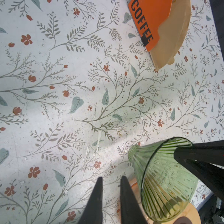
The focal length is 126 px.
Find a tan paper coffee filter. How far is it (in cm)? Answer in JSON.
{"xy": [174, 38], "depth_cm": 24.9}
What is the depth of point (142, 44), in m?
0.308
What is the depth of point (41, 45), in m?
0.215
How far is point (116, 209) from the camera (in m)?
0.251
